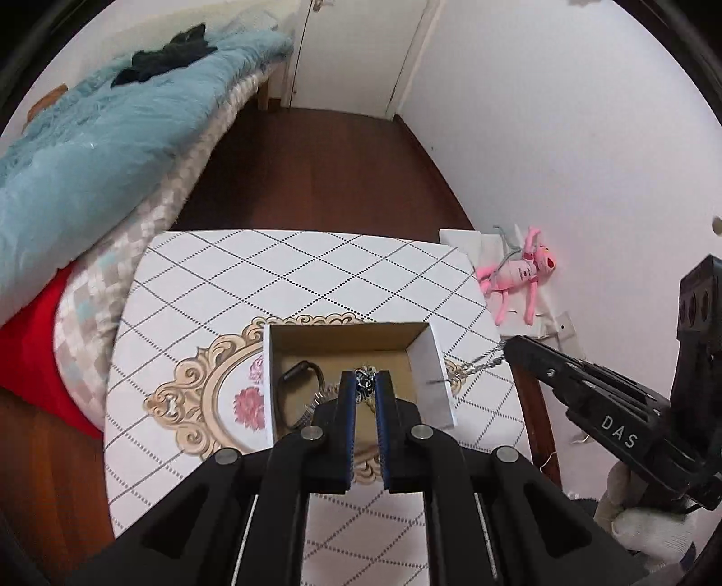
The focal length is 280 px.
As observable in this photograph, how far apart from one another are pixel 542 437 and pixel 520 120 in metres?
1.22

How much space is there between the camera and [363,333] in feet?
0.98

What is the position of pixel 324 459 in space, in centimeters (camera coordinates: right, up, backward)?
(-1.1, -4.2, -6.7)

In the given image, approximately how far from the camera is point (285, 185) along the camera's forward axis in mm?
1153

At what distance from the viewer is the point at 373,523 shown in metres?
0.23

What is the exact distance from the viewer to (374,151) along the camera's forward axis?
5.050ft

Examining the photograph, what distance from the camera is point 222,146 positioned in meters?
1.24

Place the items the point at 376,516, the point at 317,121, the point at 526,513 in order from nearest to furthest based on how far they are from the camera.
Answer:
the point at 526,513
the point at 376,516
the point at 317,121

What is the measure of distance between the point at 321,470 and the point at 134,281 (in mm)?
405

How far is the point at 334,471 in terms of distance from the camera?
63mm

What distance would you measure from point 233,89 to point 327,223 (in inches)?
27.60

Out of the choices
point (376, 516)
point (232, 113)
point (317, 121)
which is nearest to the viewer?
point (376, 516)

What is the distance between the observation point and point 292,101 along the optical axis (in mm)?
1670

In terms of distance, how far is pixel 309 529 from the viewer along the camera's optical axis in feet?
0.70

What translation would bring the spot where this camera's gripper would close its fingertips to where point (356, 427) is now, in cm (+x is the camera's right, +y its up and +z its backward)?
(-0.7, -10.2, -16.0)

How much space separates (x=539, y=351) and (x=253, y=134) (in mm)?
1821

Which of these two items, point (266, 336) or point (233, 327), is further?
point (233, 327)

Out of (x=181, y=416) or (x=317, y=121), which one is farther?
(x=317, y=121)

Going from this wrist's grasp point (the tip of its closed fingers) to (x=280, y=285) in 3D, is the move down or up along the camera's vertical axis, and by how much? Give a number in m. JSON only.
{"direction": "up", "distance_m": 0.063}

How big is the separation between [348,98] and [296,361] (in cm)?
222.0

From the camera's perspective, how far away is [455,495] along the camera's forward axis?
0.159 ft

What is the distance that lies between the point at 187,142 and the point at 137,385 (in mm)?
474

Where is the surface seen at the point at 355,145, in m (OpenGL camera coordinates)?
(-0.049, 1.013, -1.533)

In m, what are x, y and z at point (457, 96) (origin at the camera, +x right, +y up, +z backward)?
(0.525, 1.170, -1.150)

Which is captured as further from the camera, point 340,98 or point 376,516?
point 340,98

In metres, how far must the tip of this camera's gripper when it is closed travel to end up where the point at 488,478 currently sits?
0.08

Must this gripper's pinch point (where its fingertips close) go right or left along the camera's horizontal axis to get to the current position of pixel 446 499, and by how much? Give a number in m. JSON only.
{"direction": "right", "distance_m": 0.019}
